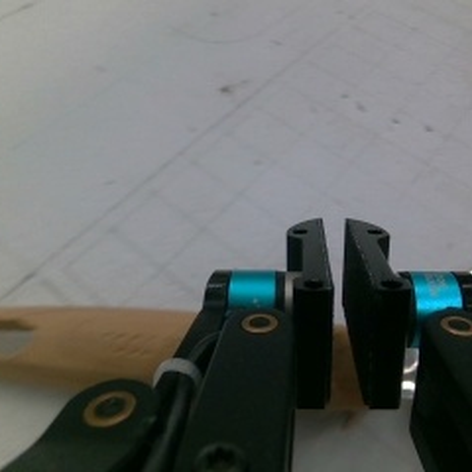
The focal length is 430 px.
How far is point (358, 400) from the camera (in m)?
0.103
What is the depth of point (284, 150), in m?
0.169
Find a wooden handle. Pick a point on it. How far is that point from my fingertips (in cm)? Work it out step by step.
Where the fingertips would meet: pixel (329, 264), depth ≈ 11.4 cm
Wooden handle: pixel (91, 345), depth ≈ 10.8 cm
Forward = object depth - fingertip depth = 10.8 - 11.4 = -0.6 cm
Right of the fingertips ≈ -6.1 cm
Down from the fingertips ≈ 2.0 cm
Distance = √(forward² + right² + down²) = √((-0.6)² + (-6.1)² + 2.0²) = 6.4 cm
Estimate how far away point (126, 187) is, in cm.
15.4
